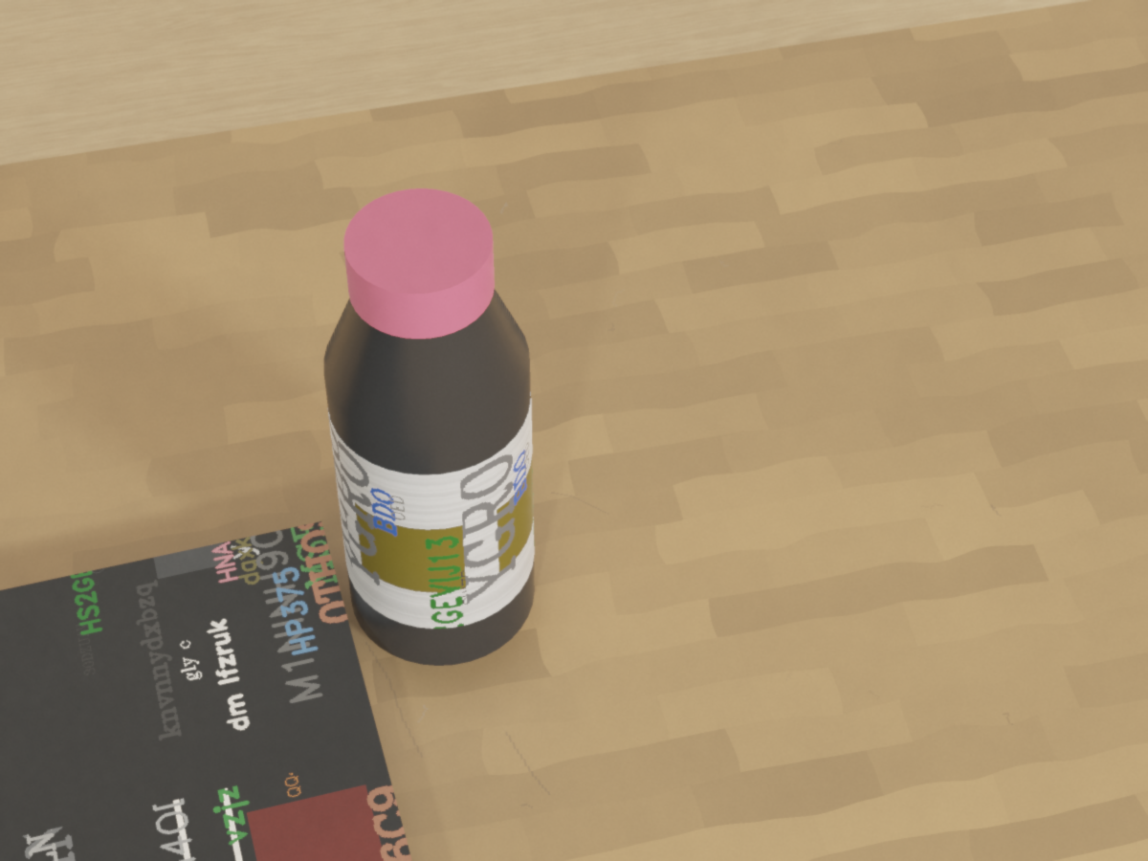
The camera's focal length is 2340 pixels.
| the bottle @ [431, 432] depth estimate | 0.48 metres |
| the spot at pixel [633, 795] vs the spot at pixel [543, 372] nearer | the spot at pixel [633, 795] |
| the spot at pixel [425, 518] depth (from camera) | 0.50 metres |
